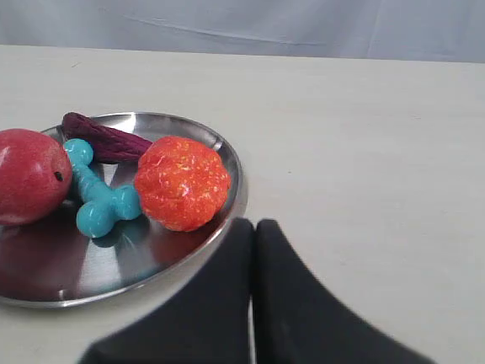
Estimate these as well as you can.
> If this photo is mirrored horizontally, which side of the bumpy orange fruit located at (183, 182) will the red apple located at (18, 176) be on, right or left?
right
> After a 90-degree clockwise rotation of the image, is the red apple located at (18, 176) positioned below or above the turquoise bone located at (97, 195)?
above
> From the camera's view, does putting your hand on the right side of the bumpy orange fruit located at (183, 182) and pushing move the bumpy orange fruit located at (183, 182) toward the turquoise bone located at (97, 195)?
yes
